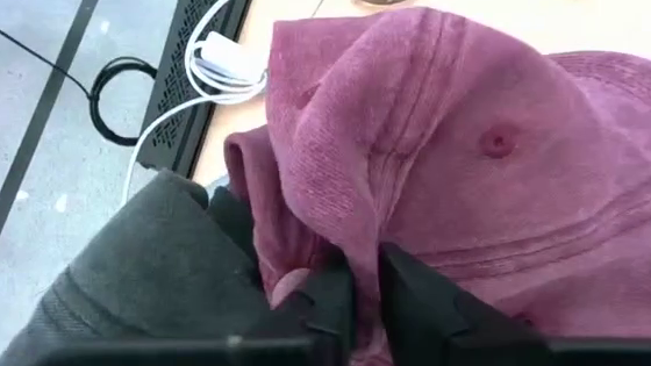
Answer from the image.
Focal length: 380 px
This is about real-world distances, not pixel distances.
### Tell me the distance between the spot at pixel (66,31) and the spot at pixel (359,189). Roughly is fine.
approx. 1.9 m

### Less than 1 m from the camera: is that where the spot at pixel (9,55) is? True or false?
false

### I'd like the distance from the camera to the spot at pixel (277,249). Roughly is fine.
approx. 0.1 m

### what is distance of the spot at pixel (14,321) to the camera
Roughly is fine.
approx. 1.2 m

